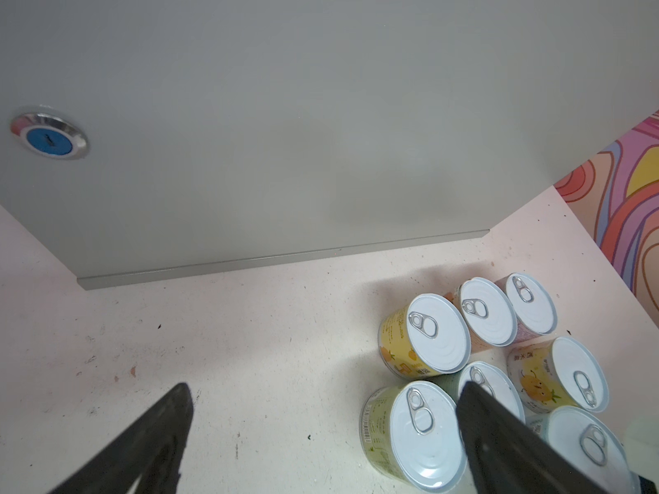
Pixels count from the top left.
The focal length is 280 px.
A straight line from the point at (50, 261) to the round blue lock at (48, 137) would be 191 millimetres long.
From the viewpoint of this photo, the point at (613, 171) is 584 millimetres away.
The round blue lock at (48, 137) appears at a camera distance of 128 millimetres.
Measured in 3D, the distance from the point at (53, 417) to the point at (306, 165) is 266 millimetres.
The real-world distance between the point at (598, 357) and the point at (94, 234) is approximately 645 millimetres.
The depth of the point at (408, 211) is 314 millimetres.
